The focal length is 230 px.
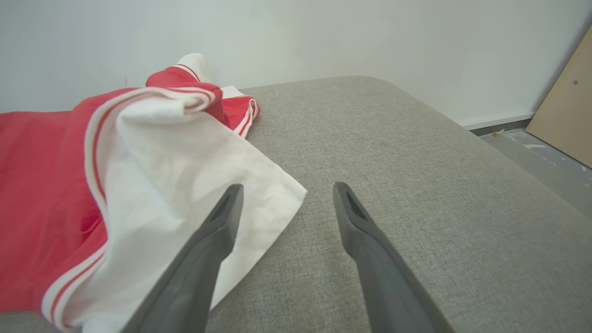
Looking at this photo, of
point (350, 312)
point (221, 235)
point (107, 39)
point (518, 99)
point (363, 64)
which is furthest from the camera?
point (518, 99)

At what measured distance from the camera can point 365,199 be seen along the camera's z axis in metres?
0.176

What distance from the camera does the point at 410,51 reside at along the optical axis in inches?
21.86

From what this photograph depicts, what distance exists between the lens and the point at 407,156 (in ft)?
0.712

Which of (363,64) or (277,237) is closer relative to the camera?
(277,237)

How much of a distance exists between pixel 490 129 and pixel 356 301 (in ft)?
3.392

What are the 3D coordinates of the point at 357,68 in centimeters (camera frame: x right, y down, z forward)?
(14.9, -28.6, 55.3)

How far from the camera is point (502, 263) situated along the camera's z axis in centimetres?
14.0

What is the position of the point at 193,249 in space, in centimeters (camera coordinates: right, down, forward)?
(-3.3, 2.1, 7.2)

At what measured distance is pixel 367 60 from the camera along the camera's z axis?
1.791 ft

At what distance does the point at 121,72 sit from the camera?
1.467 ft

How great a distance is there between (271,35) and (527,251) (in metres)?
0.527

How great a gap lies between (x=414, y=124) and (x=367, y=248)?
0.239 meters

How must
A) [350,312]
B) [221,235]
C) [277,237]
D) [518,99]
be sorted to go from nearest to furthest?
[221,235]
[350,312]
[277,237]
[518,99]

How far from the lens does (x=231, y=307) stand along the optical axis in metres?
0.122

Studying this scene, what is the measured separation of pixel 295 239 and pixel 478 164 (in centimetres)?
19.6

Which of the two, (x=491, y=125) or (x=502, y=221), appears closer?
(x=502, y=221)

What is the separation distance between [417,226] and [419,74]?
0.603m

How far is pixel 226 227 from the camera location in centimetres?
8.5

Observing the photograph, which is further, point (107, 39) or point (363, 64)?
point (363, 64)

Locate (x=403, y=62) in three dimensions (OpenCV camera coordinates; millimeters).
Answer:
(271, -312, 569)

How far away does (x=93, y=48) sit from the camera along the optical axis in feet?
1.345

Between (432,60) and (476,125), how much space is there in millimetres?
368
